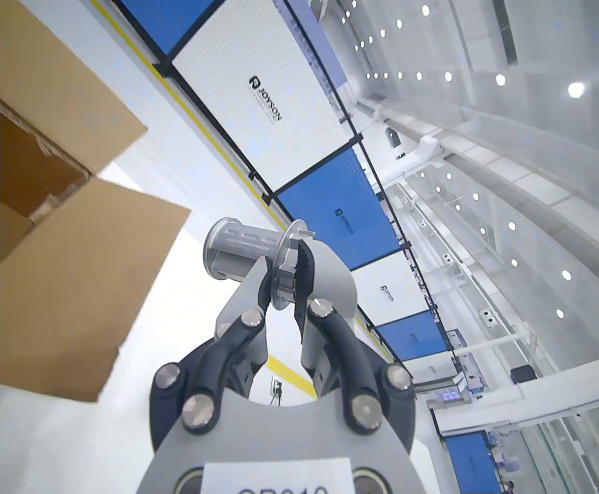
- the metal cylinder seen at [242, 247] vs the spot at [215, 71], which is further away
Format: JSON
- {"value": "spot at [215, 71]"}
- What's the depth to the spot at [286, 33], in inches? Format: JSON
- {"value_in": 66.9}
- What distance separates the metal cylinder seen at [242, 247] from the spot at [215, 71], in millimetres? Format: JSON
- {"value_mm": 2443}
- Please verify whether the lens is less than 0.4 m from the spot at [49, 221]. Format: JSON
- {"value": true}
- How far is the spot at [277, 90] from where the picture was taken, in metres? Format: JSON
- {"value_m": 1.962}
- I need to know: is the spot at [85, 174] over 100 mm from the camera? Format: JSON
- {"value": true}
